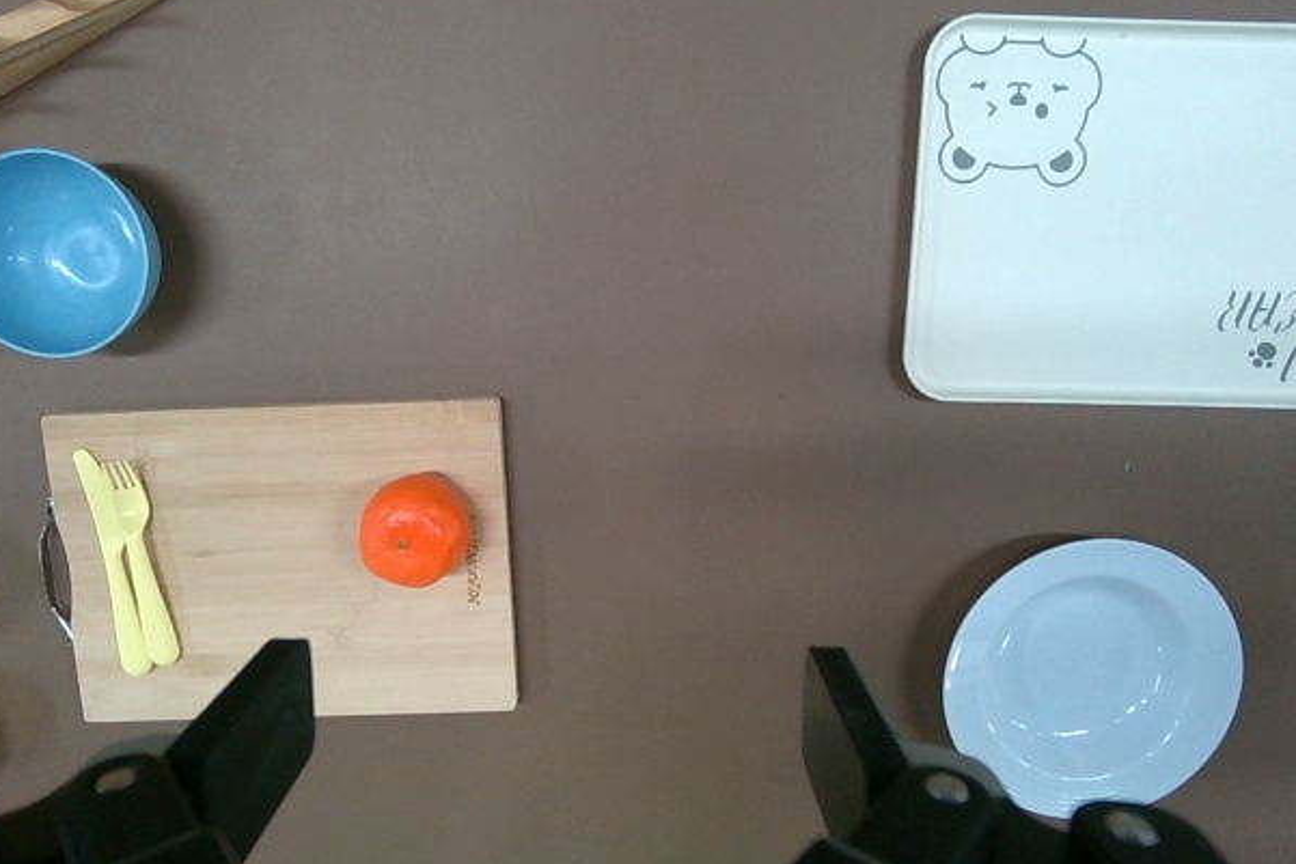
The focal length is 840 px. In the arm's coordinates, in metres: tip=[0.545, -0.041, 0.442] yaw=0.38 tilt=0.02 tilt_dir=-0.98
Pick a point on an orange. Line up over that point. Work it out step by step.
Orange: at (417, 520)
Spot straight below the gripper: (596, 397)
Error right in the image ≈ -0.118 m
Error up in the image ≈ -0.070 m
Image right, in the arm's axes = (cos(yaw), sin(yaw)) = (cos(0.38), sin(0.38)) = (0.929, 0.371)
Image up, in the arm's axes = (-sin(yaw), cos(yaw)) = (-0.371, 0.929)
Move = error right × image right + error up × image up = -0.118 × (0.929, 0.371) + (-0.070) × (-0.371, 0.929) = (-0.084, -0.109) m
Target = tip + move = (0.545, -0.041) + (-0.084, -0.109) = (0.461, -0.150) m
Distance to move = √((-0.084)² + (-0.109)²) = 0.138 m
Already lined up (within 0.02 m)? 0.138 ≥ 0.02, so no
